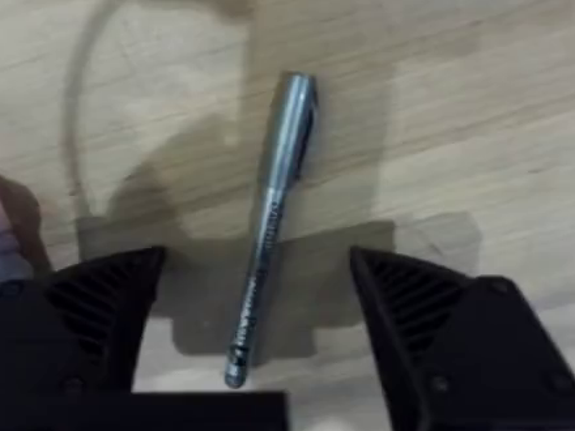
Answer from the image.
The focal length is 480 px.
Tell me the distance from the viewpoint to the spot at column 68, row 111. (Unit: millimeters) Just the number.
185

Quick one: depth of the spot at column 24, row 9? (Unit: millimeters) Just the number.
172

Does the spot at column 303, row 385 or the silver pen at column 271, row 222 sit farther from the camera?
spot at column 303, row 385

depth from camera for the spot at column 439, row 64
(Unit: millimeters) Just the number.
192

So how far away from us is the spot at column 559, row 58 in this picture? (Unit: millimeters) Just the number.
196

